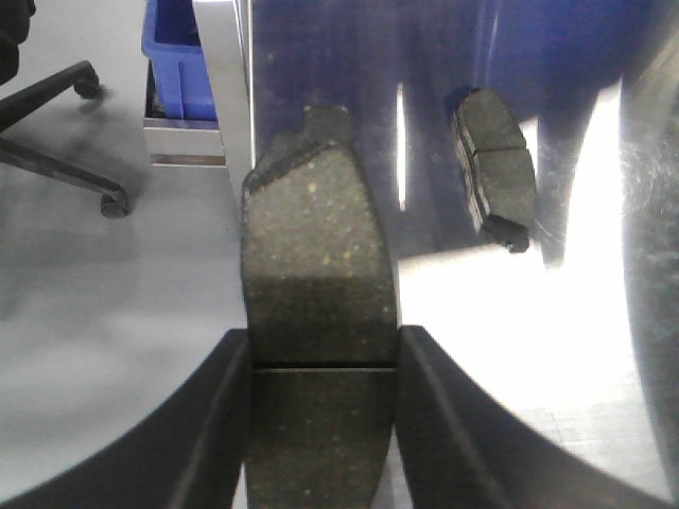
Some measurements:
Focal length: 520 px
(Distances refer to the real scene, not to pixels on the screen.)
How far is the spot at pixel [145, 443] to the spot at pixel [592, 457]? Reply in plain English.
Answer:
Straight line: 0.258 m.
What's the z-distance of the spot at pixel [145, 443] from the camera? Reply in plain English.
Answer:
About 0.075 m from the camera.
Between the spot at pixel [614, 368] and the spot at pixel [310, 373], what's the distance? Reply in plain English.
Answer:
Looks like 0.238 m.
Let me know the depth of the spot at pixel [276, 255]. Reply in plain English.
Answer:
The spot at pixel [276, 255] sits about 0.118 m away.
What's the camera's distance to the spot at pixel [446, 108]? Reply in plain English.
Answer:
0.346 m, roughly.
